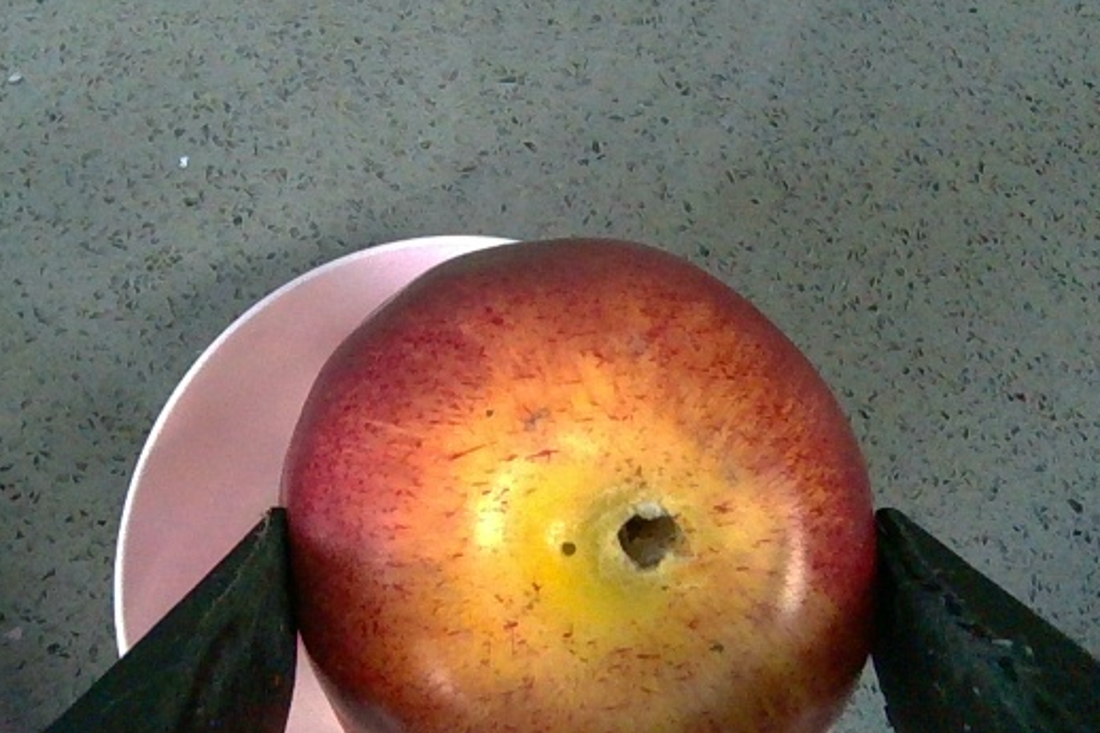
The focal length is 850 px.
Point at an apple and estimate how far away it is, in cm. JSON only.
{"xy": [574, 491], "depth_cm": 8.4}
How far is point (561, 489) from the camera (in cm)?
8.4
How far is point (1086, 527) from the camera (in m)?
0.208
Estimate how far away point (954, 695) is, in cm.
8.2
